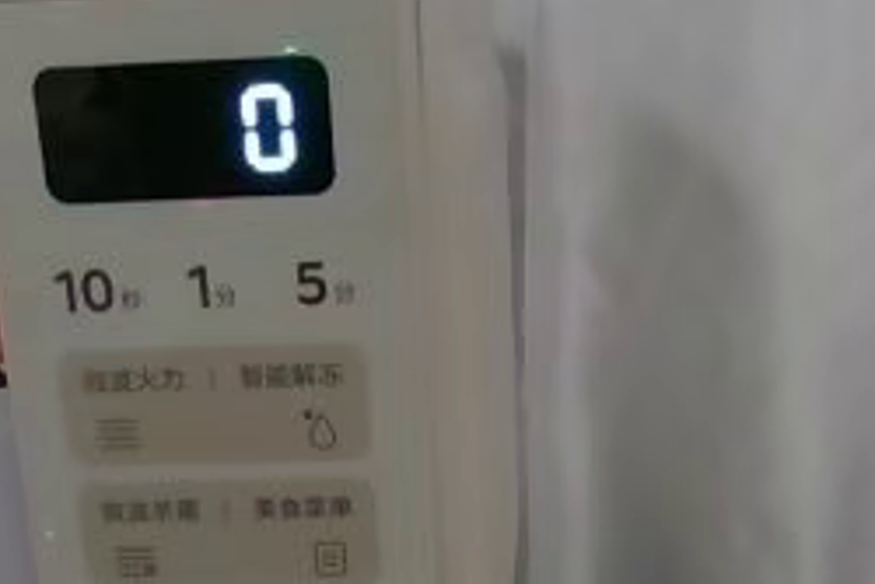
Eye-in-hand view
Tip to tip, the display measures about 5 centimetres.
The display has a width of 2 centimetres.
